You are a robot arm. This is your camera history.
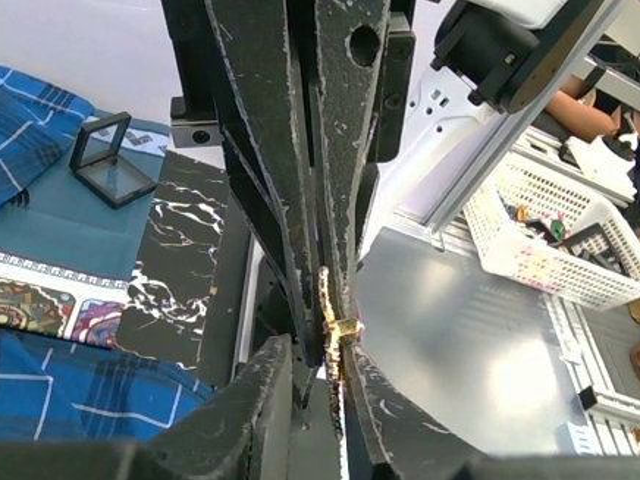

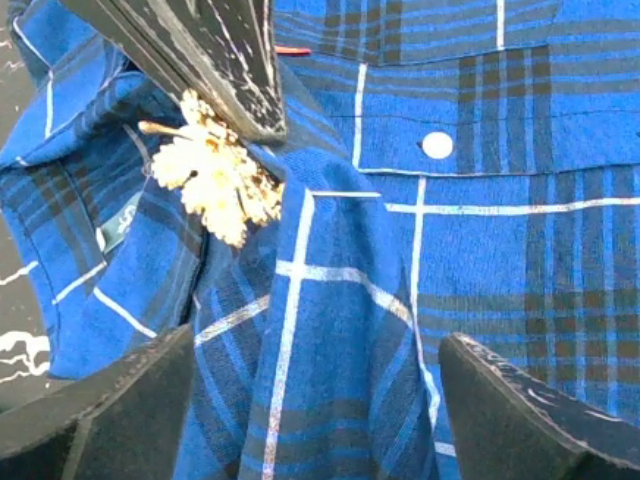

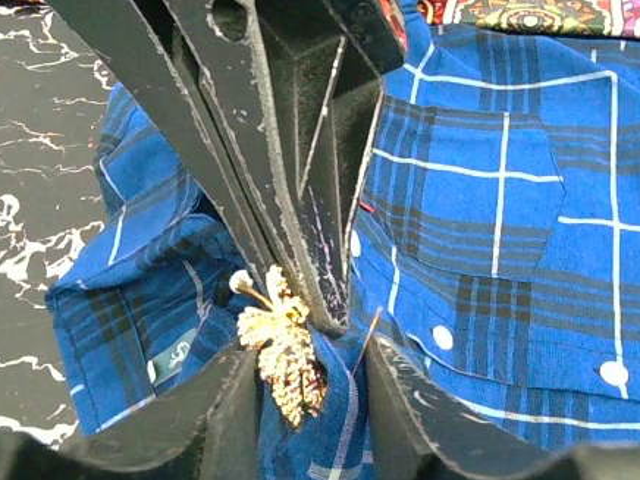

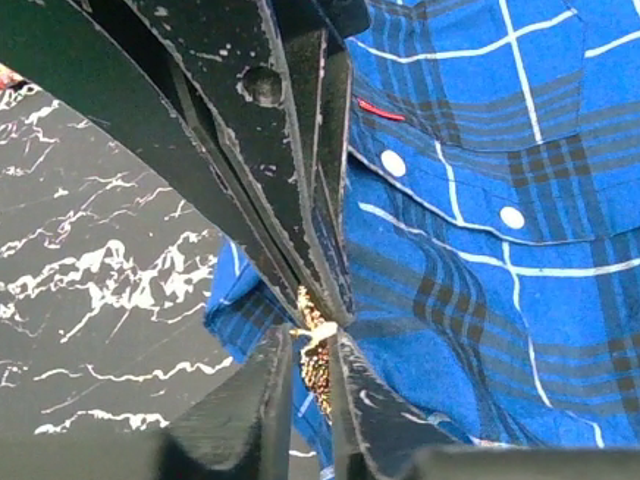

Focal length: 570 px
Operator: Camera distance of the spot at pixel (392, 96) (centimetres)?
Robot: 33.9
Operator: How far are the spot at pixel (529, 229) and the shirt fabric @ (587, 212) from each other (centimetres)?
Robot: 3.0
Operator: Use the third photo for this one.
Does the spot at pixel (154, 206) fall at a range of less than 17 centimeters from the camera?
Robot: Nope
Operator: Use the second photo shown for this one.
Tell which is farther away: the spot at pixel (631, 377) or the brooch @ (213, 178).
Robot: spot at pixel (631, 377)
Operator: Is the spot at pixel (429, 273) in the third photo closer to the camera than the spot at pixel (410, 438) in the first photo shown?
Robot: Nope
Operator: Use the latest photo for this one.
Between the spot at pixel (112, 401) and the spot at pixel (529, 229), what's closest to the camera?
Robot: spot at pixel (529, 229)
